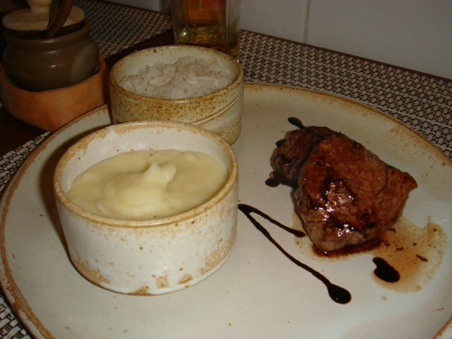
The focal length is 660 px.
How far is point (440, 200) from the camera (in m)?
0.427
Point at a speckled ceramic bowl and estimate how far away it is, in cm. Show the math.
Location: (153, 238)
Edges: (54, 183), (232, 244)
Size in pixels = √((232 - 54)² + (244 - 183)²) = 188 px
True size ≈ 10.2 cm
Distance = focal length · true size / size in pixels = 660 · 10.2 / 188 = 35.8 cm
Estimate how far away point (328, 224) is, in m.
0.393
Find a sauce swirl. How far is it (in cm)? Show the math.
Location: (330, 287)
Edges: (240, 204), (348, 301)
Size in pixels = √((348 - 240)² + (301 - 204)²) = 145 px
True size ≈ 8.3 cm
Distance = focal length · true size / size in pixels = 660 · 8.3 / 145 = 37.8 cm
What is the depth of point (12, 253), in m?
0.389
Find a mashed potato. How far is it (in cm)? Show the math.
Location: (148, 183)
Edges: (67, 193), (226, 174)
Size in pixels = √((226 - 67)² + (193 - 174)²) = 160 px
True size ≈ 9.2 cm
Distance = focal length · true size / size in pixels = 660 · 9.2 / 160 = 37.9 cm
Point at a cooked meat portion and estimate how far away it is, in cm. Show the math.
Location: (345, 191)
Edges: (284, 143), (389, 226)
Size in pixels = √((389 - 284)² + (226 - 143)²) = 134 px
True size ≈ 8.2 cm
Distance = focal length · true size / size in pixels = 660 · 8.2 / 134 = 40.4 cm
